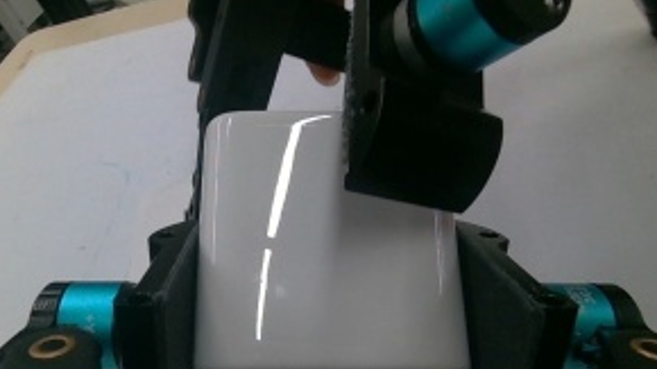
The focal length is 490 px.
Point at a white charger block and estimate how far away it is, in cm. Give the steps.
Position in the image: (329, 288)
Opposite edges: (200, 245), (454, 245)
Span in pixels = 454 - 200 = 254 px
Real span ~ 4.9 cm
Distance = focal length * real span / span in pixels = 490 * 4.9 / 254 = 9.5 cm
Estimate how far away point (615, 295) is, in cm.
8.1
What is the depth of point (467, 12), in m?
0.083
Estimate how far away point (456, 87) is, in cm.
7.8
